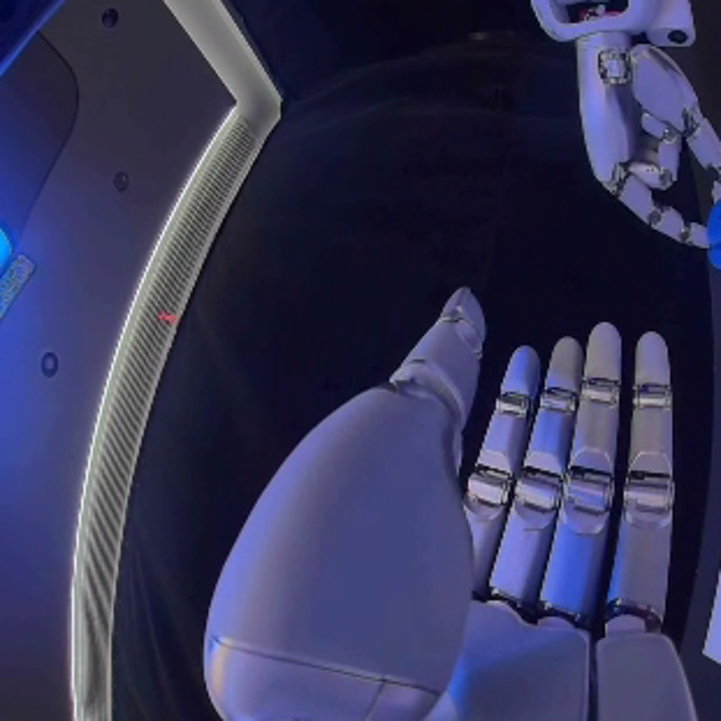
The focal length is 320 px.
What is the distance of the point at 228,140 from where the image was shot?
1.48 meters

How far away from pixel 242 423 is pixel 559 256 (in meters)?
0.83

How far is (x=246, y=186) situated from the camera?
144.5 centimetres

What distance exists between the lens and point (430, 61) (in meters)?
1.05

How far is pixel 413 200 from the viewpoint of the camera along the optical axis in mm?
787

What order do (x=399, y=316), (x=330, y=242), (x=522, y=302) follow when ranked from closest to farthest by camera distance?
(x=522, y=302) → (x=399, y=316) → (x=330, y=242)

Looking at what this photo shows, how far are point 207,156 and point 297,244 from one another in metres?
0.89

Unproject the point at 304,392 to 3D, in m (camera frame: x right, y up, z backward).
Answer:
(-0.132, -0.059, -0.753)

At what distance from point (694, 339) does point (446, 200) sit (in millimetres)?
590

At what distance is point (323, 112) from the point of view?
4.324 ft

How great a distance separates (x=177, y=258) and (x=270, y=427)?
0.96 meters

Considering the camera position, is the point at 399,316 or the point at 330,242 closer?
the point at 399,316

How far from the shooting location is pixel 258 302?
3.272ft

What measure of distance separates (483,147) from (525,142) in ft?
0.36

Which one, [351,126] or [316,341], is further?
[351,126]

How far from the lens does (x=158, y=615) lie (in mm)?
800

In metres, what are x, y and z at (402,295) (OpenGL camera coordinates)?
(0.089, 0.115, -0.694)

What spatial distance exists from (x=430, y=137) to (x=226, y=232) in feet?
3.10

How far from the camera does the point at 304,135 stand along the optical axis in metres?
1.31

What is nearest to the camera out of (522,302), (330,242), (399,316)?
(522,302)

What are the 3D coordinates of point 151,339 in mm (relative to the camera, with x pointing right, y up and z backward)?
(-899, 95, -1239)

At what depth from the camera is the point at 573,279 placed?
50.1cm
